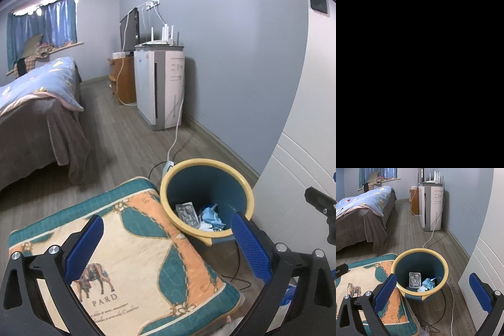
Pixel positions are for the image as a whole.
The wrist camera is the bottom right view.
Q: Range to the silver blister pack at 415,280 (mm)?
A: 495 mm
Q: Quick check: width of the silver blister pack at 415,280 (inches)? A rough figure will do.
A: 3 in
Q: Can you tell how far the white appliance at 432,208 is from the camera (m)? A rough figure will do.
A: 0.96 m
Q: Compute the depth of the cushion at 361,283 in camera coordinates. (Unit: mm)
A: 335 mm
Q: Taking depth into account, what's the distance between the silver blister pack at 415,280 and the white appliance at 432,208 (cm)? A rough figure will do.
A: 81 cm
